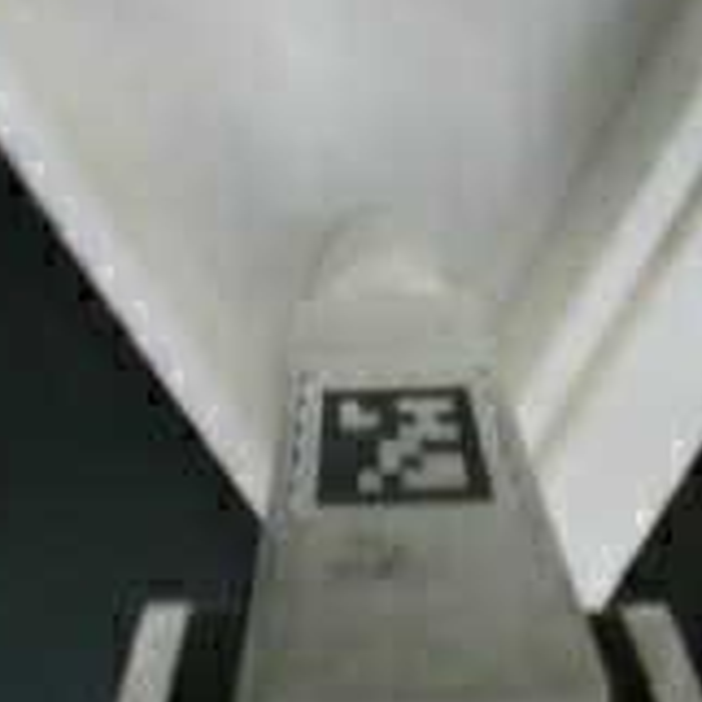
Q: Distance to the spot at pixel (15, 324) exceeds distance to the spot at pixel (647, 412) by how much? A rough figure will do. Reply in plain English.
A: In this image, the spot at pixel (15, 324) is behind the spot at pixel (647, 412) by roughly 22 millimetres.
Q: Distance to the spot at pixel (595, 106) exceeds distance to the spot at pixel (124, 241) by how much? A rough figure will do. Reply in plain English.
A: In this image, the spot at pixel (595, 106) is behind the spot at pixel (124, 241) by roughly 24 millimetres.
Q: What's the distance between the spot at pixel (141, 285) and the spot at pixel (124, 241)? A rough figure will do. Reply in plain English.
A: Straight-line distance, the spot at pixel (141, 285) to the spot at pixel (124, 241): 5 millimetres.
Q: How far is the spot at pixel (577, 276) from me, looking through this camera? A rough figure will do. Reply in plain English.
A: The camera's distance to the spot at pixel (577, 276) comes out to 135 millimetres.
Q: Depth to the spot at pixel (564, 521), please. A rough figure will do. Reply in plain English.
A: Seen from the camera, the spot at pixel (564, 521) lies at a depth of 135 millimetres.
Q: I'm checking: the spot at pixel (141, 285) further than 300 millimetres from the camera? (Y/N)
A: N.
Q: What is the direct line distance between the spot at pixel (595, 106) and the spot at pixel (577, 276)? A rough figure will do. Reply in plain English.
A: Going straight from the spot at pixel (595, 106) to the spot at pixel (577, 276) covers 27 millimetres.
